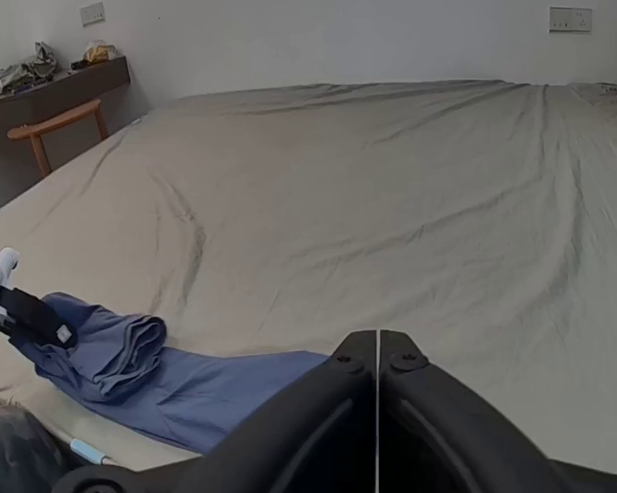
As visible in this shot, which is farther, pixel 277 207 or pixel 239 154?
pixel 239 154

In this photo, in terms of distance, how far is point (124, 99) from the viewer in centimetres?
187.1

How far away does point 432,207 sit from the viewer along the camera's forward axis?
68.2 centimetres

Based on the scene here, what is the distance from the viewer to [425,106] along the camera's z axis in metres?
1.154

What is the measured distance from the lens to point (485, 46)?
125.0cm

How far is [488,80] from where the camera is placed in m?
1.300

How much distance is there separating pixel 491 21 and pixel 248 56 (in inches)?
39.37

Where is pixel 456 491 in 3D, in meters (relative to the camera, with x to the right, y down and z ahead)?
(0.024, 0.046, 0.063)

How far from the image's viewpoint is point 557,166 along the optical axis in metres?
0.719

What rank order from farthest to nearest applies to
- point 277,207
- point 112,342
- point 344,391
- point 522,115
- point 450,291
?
point 522,115
point 277,207
point 450,291
point 112,342
point 344,391

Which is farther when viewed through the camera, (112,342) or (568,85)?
(568,85)

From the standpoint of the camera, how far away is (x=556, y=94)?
1.112 meters

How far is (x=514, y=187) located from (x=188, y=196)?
68.2cm

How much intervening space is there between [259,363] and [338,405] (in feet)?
1.288

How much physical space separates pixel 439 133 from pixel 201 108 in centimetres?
97.8

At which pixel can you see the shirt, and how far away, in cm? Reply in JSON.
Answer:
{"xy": [169, 378], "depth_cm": 45.7}

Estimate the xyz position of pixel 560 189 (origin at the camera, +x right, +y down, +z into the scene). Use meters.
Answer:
(0.472, -0.093, 0.651)

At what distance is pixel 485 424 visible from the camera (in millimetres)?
67
